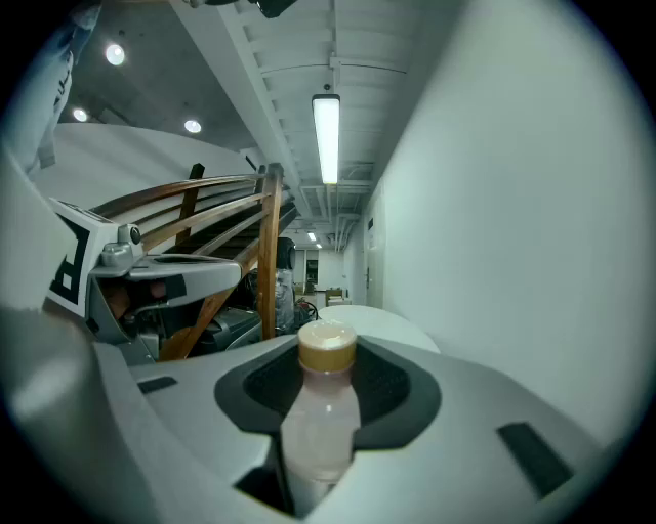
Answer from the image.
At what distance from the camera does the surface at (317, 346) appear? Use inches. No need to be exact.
roughly 3 inches
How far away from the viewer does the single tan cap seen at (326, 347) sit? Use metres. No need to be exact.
roughly 0.08 metres
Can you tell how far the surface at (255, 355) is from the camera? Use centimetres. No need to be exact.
roughly 7 centimetres
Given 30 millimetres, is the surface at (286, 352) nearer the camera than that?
no
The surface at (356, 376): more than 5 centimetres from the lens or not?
yes
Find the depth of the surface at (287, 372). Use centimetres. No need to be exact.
roughly 8 centimetres
